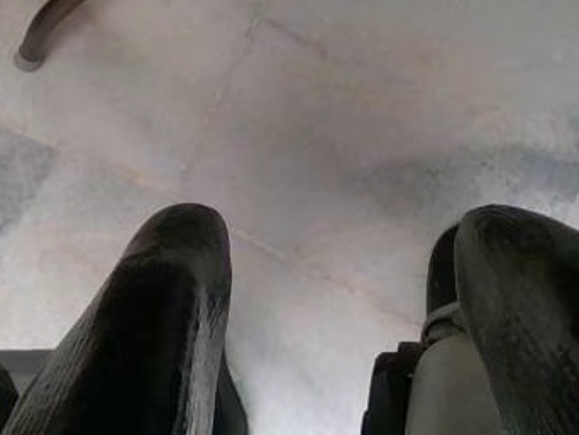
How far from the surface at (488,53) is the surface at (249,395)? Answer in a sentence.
A straight line from the surface at (249,395) to the surface at (488,53) would be 378 mm long.
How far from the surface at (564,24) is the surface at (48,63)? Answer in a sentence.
A straight line from the surface at (48,63) to the surface at (564,24) would be 497 mm long.
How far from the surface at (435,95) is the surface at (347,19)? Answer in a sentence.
A straight line from the surface at (347,19) to the surface at (435,95) would be 106 mm long.
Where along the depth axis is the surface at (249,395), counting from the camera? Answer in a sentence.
The z-distance from the camera to the surface at (249,395) is 651 mm.
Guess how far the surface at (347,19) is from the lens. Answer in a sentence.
The surface at (347,19) has a depth from the camera of 622 mm.
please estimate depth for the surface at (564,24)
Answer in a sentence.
Relative to the camera, the surface at (564,24) sits at a depth of 585 mm.
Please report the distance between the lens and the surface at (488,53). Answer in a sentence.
The depth at the surface at (488,53) is 598 mm.
